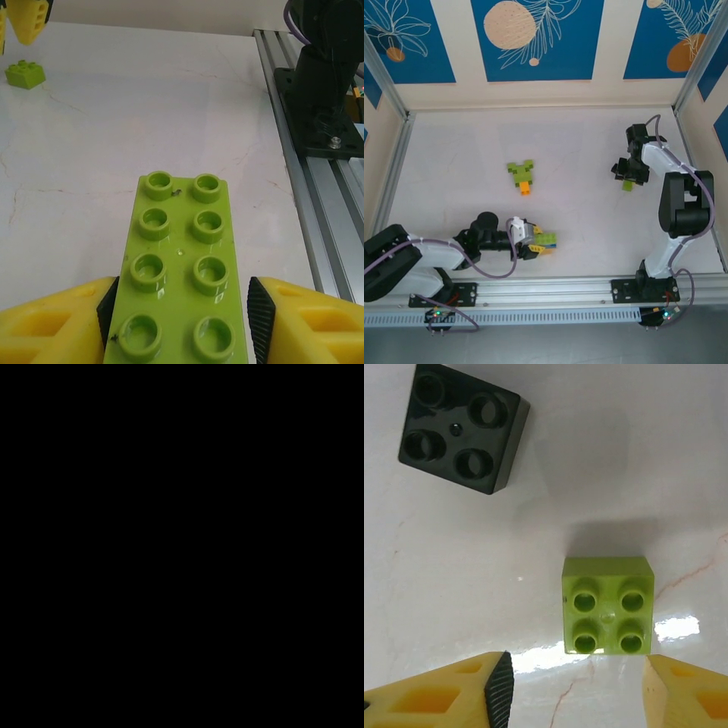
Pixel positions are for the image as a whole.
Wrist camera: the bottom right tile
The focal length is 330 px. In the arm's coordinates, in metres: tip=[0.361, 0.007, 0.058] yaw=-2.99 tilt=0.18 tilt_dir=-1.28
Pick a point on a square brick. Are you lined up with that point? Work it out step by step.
Square brick: at (607, 603)
Where the gripper would land: (578, 630)
Error right in the picture ≈ 0.009 m
Error up in the picture ≈ 0.009 m
Picture right, in the arm's axes = (cos(yaw), sin(yaw)) = (cos(-2.99), sin(-2.99)) = (-0.989, -0.151)
Picture up, in the arm's axes = (-sin(yaw), cos(yaw)) = (0.151, -0.989)
Move = error right · picture right + error up · picture up = 0.009 · (-0.989, -0.151) + 0.009 · (0.151, -0.989) = (-0.008, -0.010) m
Goal = tip + move = (0.361, 0.007) + (-0.008, -0.010) = (0.353, -0.003) m
Distance to move = √((-0.008)² + (-0.010)²) = 0.013 m
Lined up (within 0.02 m)? 0.013 < 0.02, so yes
